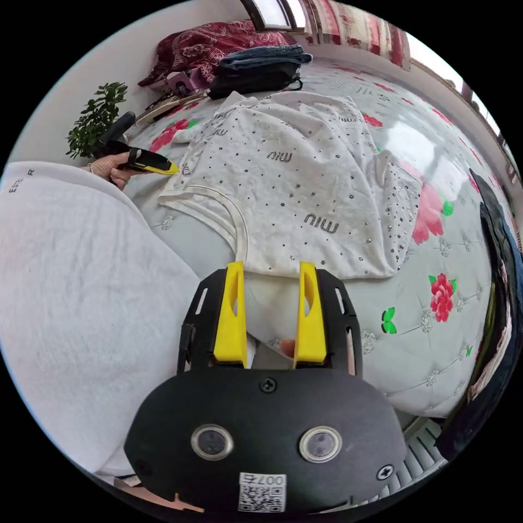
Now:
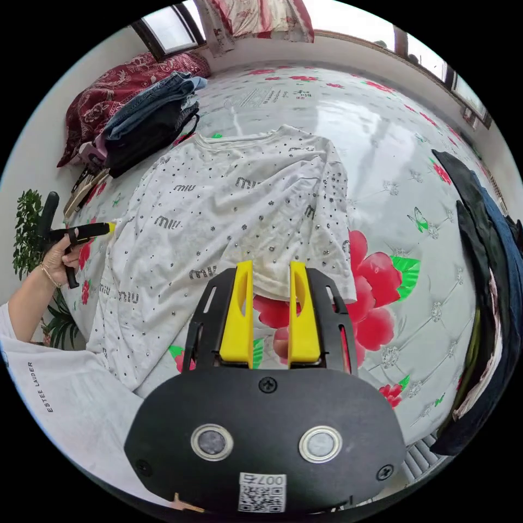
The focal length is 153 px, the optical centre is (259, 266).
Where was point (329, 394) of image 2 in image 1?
on the gripper
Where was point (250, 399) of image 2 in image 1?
on the gripper
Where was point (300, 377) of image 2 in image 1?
on the gripper
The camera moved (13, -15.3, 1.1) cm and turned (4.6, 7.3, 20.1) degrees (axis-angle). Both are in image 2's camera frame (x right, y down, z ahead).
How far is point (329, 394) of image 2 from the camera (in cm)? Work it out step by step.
In image 1: it moves with the camera, so can't triangulate
Estimated depth ~ 3.9 cm
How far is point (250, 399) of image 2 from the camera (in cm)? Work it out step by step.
In image 1: it moves with the camera, so can't triangulate
Estimated depth ~ 4.0 cm
